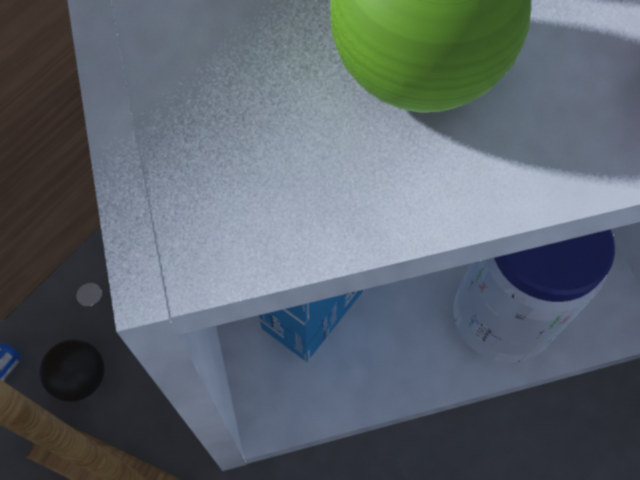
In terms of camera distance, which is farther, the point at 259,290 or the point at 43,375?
the point at 43,375

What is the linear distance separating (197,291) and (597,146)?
5.95 inches

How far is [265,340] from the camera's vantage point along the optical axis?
0.516m

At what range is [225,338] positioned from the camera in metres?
0.517

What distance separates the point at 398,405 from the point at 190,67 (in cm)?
30.4

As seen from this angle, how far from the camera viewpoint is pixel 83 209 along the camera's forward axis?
96.4cm

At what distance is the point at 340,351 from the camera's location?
1.683ft

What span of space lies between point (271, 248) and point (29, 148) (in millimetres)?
654

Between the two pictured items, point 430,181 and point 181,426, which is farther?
point 181,426

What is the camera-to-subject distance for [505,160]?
25.7 cm

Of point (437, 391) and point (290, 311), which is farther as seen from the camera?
point (437, 391)

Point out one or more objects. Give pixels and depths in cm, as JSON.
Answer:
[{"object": "ball", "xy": [72, 370], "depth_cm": 48.1}]

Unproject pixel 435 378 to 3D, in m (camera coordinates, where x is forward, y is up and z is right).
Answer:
(0.505, -0.097, 0.081)

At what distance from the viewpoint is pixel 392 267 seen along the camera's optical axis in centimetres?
24.1

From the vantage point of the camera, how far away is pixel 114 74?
0.272 meters

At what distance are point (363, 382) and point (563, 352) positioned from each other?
145 millimetres

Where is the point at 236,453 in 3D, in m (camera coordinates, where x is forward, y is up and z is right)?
(0.451, -0.134, -0.052)

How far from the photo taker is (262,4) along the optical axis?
288mm
